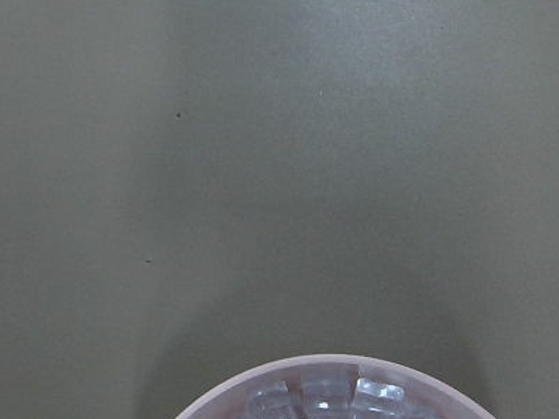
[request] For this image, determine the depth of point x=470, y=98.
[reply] 41.2 centimeters
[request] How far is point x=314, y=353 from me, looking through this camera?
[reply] 38.8 centimeters
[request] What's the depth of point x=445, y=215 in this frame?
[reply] 39.9 centimeters
